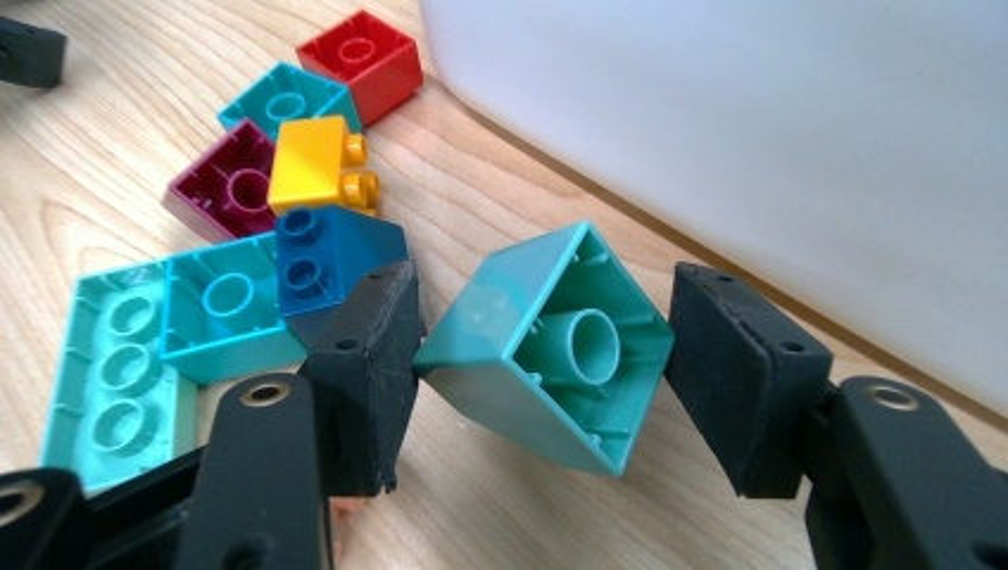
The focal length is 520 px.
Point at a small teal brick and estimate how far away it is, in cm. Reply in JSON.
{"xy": [120, 428], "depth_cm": 13.2}
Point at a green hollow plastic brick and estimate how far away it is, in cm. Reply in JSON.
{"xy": [229, 338], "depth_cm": 12.6}
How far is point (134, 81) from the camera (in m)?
0.217
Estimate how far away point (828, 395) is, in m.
0.072
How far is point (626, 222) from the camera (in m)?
0.166
